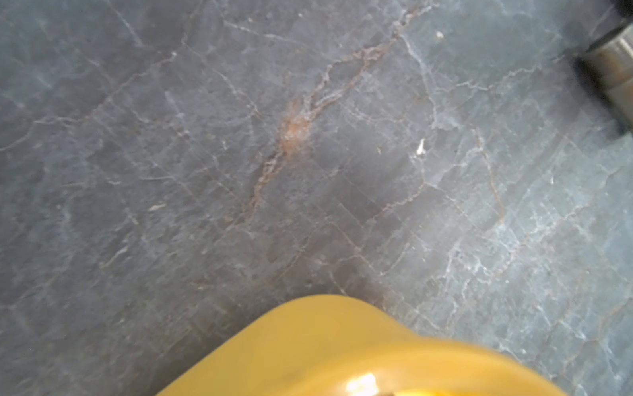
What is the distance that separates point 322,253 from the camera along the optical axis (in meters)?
0.105

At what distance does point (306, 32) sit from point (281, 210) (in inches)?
2.58

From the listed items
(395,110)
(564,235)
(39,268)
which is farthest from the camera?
(564,235)

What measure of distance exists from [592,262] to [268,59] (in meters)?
0.182

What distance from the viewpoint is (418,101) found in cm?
11.6

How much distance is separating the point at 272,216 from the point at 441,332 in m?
0.087

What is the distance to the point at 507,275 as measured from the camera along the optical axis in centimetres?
12.9

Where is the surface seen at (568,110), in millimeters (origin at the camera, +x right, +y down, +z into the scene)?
(126, -41, 138)

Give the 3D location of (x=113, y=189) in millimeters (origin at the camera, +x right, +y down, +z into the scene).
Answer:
(-68, -3, 86)

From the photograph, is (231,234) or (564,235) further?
(564,235)

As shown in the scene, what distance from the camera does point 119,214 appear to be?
0.086 metres

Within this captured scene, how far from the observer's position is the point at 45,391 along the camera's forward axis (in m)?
0.082

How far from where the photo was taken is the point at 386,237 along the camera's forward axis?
4.43 inches

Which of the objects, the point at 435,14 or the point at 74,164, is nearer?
the point at 74,164

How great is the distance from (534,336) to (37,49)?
0.226 metres

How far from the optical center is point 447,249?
0.121 m

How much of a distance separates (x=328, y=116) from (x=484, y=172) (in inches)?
3.02

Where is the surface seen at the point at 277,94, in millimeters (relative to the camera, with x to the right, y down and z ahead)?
(-15, -37, 100)

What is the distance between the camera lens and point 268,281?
10.0cm

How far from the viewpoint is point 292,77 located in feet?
0.332

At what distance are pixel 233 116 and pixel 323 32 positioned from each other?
0.157 ft

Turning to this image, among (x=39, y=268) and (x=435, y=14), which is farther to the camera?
(x=435, y=14)

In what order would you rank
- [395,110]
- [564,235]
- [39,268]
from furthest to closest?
[564,235] > [395,110] > [39,268]
